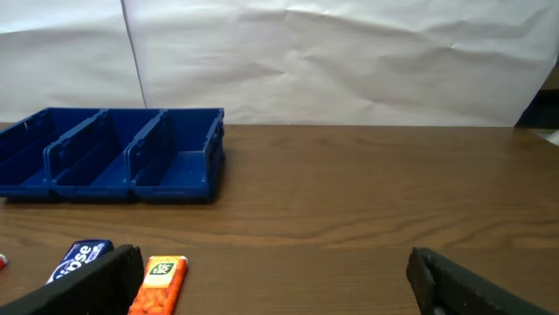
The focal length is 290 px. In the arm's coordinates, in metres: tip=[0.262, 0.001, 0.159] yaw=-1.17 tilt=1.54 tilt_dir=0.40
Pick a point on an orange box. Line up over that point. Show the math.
Orange box: at (155, 298)
Where the gripper would land: below the picture
Gap right in the picture ≈ -0.108 m
Gap up in the picture ≈ 0.081 m
Picture right, in the arm's axes = (cos(yaw), sin(yaw)) = (cos(-1.17), sin(-1.17)) = (0.390, -0.921)
Picture up, in the arm's axes = (-sin(yaw), cos(yaw)) = (0.921, 0.390)
Move = gap right × picture right + gap up × picture up = -0.108 × (0.390, -0.921) + 0.081 × (0.921, 0.390) = (0.032, 0.131) m
New position = tip + move = (0.262, 0.001) + (0.032, 0.131) = (0.294, 0.132) m
Length of the move = √(0.032² + 0.131²) = 0.135 m
Already lined up (within 0.02 m)? 0.135 ≥ 0.02, so no
